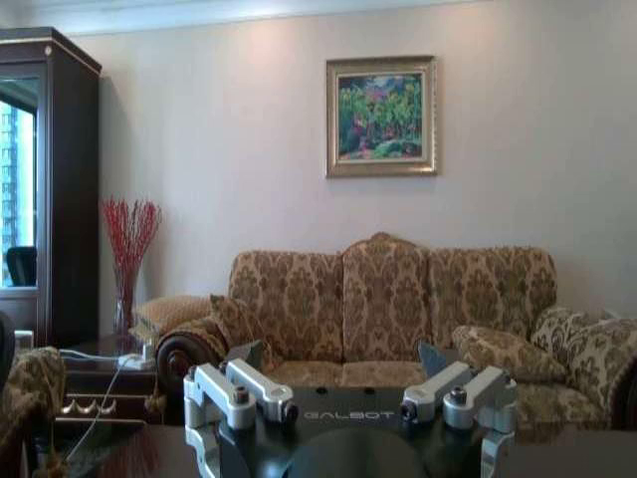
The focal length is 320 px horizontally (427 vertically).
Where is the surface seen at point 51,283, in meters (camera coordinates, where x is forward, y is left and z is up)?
(2.051, 1.754, -0.183)

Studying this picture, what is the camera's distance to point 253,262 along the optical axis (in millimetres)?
2073

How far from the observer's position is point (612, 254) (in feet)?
7.03

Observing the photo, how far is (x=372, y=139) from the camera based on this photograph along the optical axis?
2317mm

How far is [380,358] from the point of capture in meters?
1.88

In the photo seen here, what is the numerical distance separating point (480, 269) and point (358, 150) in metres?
1.01

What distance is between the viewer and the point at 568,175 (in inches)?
86.16

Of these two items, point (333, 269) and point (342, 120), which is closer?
point (333, 269)

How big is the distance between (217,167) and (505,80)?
2123mm

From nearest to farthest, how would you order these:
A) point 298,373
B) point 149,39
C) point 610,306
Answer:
point 298,373, point 610,306, point 149,39

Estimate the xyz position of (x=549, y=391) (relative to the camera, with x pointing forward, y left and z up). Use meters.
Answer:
(1.355, -0.963, -0.466)

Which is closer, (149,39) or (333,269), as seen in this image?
(333,269)

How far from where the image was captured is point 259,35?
2.40 meters

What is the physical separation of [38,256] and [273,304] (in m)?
1.54

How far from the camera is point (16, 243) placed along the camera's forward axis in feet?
6.91

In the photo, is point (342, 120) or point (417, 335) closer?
point (417, 335)

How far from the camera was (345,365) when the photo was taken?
1.81 metres

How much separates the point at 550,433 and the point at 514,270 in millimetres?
1126

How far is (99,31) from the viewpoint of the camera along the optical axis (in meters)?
2.52

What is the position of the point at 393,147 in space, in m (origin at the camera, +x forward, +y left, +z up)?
(2.307, -0.507, 0.524)

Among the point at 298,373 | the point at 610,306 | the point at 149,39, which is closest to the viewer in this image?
the point at 298,373

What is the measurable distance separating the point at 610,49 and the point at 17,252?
4.10m

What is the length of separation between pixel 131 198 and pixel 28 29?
0.98 meters
